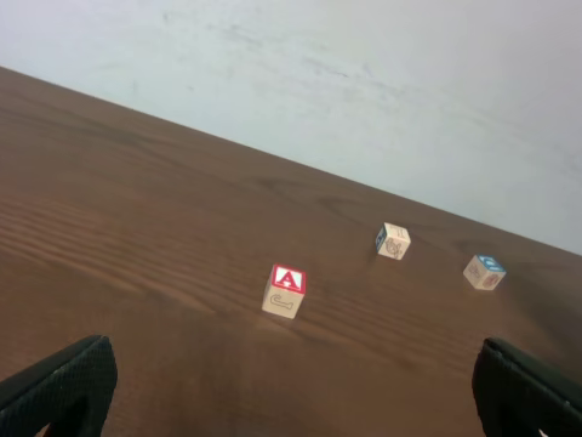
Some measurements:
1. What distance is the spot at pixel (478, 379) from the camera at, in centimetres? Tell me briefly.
Estimated at 9 centimetres.
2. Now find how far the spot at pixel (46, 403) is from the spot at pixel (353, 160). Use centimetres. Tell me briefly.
~60 centimetres
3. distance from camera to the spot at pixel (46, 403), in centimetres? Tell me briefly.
7 centimetres from the camera.
